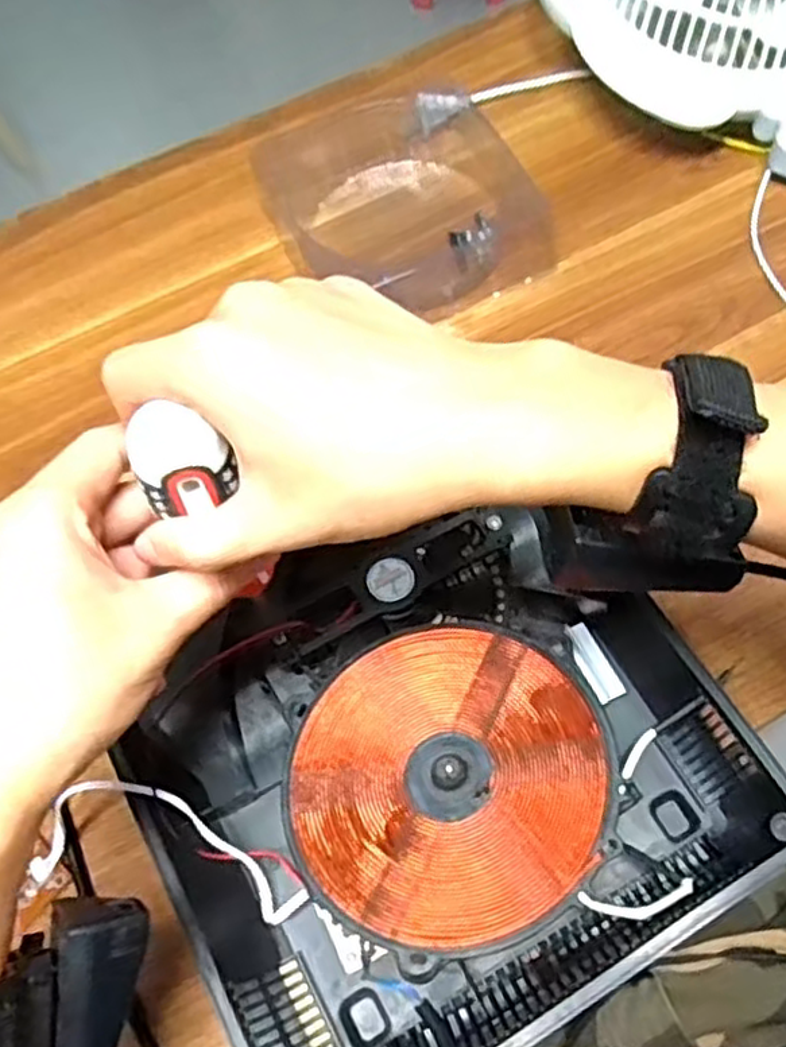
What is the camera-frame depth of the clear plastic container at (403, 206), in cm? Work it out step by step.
Edges: (290, 255), (522, 162)
True span parallel to the image plane ≈ 18.0 cm
Span in the image = √((522 - 290)² + (255 - 162)²) = 250 px
Focal length ≈ 850 px
Depth = focal length · true span / span in the image = 850 · 18.0 / 250 = 61.2 cm
